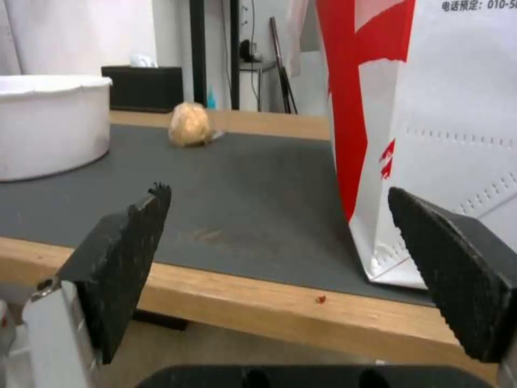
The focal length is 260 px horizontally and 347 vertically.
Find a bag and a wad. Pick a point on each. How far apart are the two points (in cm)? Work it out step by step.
Bag: pixel (430, 134), depth ≈ 19.3 cm
Wad: pixel (189, 124), depth ≈ 49.3 cm
Gap in the image plane ≈ 26.5 cm
Depth gap = 49.3 - 19.3 = 30.0 cm
Total distance = √(gap in the image plane² + depth gap²) = √(26.5² + 30.0²) = 40.0 cm
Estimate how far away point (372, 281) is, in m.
0.23
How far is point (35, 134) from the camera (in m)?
0.35
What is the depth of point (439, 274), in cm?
9.1
